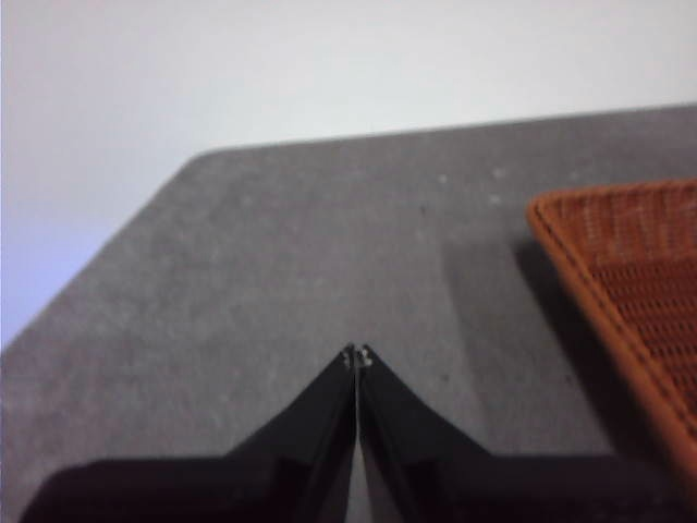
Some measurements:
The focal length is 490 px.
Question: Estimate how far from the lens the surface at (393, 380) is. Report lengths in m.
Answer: The surface at (393, 380) sits about 0.109 meters away.

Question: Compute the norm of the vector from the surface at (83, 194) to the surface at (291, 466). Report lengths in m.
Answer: Estimated: 0.851 meters.

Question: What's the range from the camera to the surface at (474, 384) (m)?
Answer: 0.303 meters, roughly.

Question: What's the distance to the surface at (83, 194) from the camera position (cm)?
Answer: Its depth is about 78.7 centimeters.

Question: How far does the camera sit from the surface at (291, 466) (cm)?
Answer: Looks like 6.1 centimeters.

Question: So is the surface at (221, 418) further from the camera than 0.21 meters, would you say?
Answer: Yes

